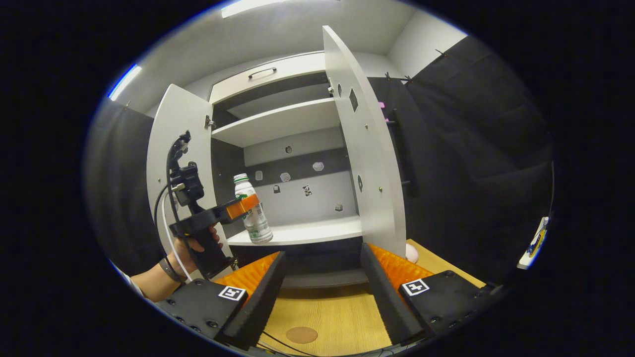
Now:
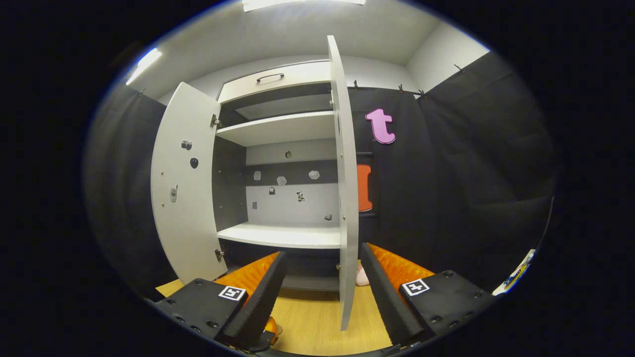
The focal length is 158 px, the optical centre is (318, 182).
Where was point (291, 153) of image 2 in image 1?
[291, 148]
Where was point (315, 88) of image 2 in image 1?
[310, 78]
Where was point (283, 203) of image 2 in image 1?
[290, 200]
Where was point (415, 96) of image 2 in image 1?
[403, 82]
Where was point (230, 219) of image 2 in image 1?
[237, 224]
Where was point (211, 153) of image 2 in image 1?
[209, 156]
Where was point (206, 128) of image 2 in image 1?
[200, 130]
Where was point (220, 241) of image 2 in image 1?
[231, 248]
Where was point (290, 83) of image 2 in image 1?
[284, 76]
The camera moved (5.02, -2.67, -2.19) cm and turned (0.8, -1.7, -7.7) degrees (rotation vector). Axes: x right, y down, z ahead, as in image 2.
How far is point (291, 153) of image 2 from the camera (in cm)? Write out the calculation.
Same point in image 1: (291, 148)
Lens distortion: small
Without the rotation = (291, 148) rotated by (-0.8, 1.7, 7.7) degrees = (300, 147)
Disparity in x = 300 - 291 = 9 px, too small to triangulate
Depth ≈ 75.6 cm
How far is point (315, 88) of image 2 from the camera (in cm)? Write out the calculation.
Same point in image 1: (310, 78)
Lens distortion: too large to triangulate
Depth ≈ 50.1 cm
